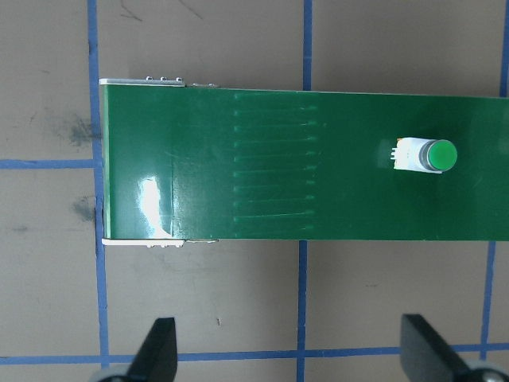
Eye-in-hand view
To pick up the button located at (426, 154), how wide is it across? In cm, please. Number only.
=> 3.1
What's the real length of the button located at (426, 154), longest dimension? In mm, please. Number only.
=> 63
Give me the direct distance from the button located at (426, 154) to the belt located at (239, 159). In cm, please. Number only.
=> 17.4
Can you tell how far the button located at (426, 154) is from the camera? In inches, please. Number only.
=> 13.1
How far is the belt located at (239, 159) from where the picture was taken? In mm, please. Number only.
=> 366
